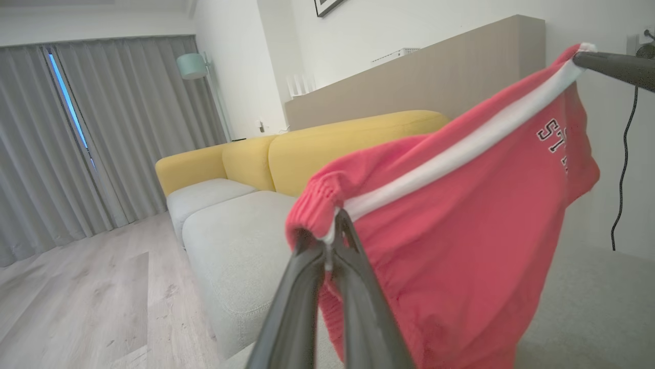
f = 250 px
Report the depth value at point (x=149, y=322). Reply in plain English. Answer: Seen from the camera, point (x=149, y=322) lies at a depth of 43.2 in.
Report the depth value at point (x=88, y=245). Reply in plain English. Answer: Seen from the camera, point (x=88, y=245) lies at a depth of 94.3 in.
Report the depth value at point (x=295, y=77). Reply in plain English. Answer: Seen from the camera, point (x=295, y=77) lies at a depth of 72.1 in.
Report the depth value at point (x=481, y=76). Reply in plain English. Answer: Seen from the camera, point (x=481, y=76) lies at a depth of 31.4 in.
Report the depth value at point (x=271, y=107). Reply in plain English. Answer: Seen from the camera, point (x=271, y=107) lies at a depth of 78.8 in.
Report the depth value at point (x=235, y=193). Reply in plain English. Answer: Seen from the camera, point (x=235, y=193) lies at a depth of 65.5 in.
